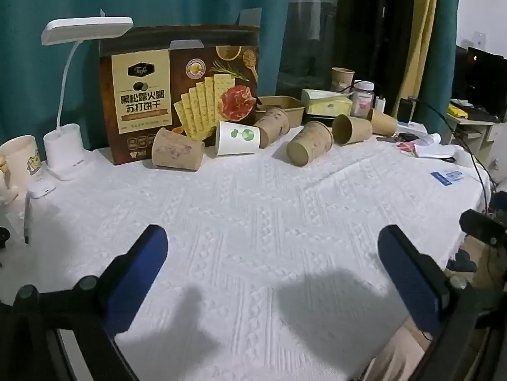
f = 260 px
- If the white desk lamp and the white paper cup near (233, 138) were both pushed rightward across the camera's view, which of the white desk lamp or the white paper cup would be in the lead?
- the white paper cup
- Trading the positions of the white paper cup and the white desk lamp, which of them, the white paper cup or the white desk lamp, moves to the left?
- the white paper cup
